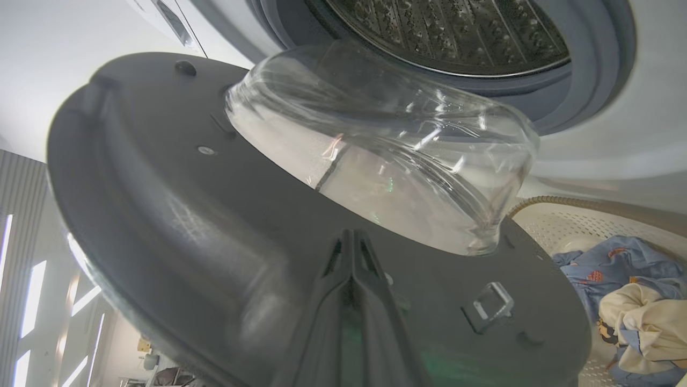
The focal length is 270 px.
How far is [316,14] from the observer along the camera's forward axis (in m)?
0.316

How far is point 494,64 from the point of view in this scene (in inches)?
13.89

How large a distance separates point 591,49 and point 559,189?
35.0 cm

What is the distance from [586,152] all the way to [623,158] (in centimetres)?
3.2

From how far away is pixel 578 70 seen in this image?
0.171 metres

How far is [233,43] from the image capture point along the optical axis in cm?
36.3

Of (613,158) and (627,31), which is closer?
(627,31)

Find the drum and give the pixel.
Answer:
(456,32)

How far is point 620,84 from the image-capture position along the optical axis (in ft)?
0.561

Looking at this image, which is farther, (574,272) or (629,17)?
(574,272)

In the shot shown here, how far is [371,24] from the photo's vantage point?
0.380 meters

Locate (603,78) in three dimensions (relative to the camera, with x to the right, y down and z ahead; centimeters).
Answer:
(17.5, -7.6, 17.0)

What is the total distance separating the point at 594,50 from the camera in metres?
0.148

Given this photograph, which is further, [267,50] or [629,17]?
[267,50]

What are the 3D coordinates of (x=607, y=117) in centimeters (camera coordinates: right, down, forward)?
(22.3, -6.2, 21.4)

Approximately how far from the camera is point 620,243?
372 mm

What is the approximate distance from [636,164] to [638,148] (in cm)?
3.7
